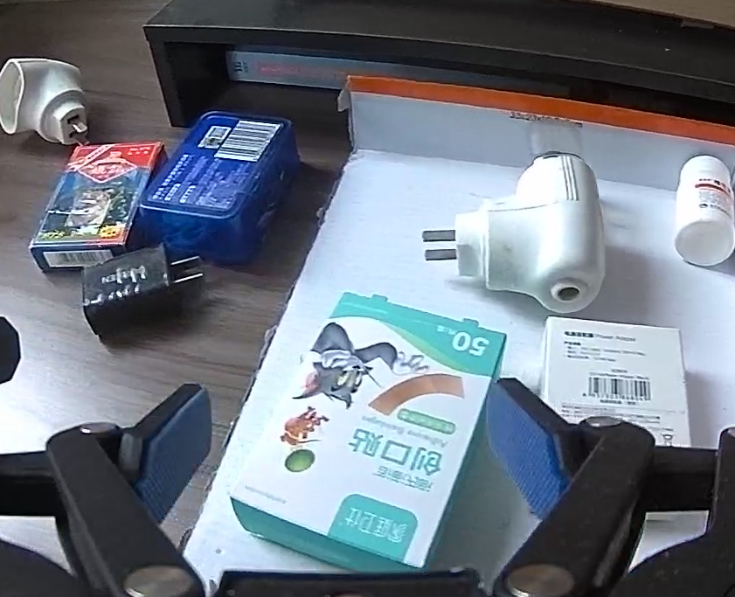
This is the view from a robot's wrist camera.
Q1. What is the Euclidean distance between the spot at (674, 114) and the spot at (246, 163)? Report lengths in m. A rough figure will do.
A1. 0.23 meters

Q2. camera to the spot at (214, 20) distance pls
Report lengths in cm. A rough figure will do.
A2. 35 centimeters

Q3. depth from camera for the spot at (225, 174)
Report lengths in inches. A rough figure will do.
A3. 13 inches

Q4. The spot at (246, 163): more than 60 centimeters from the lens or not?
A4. No

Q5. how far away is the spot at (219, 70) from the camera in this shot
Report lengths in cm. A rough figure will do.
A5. 43 centimeters

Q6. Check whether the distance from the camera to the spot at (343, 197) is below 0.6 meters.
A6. Yes

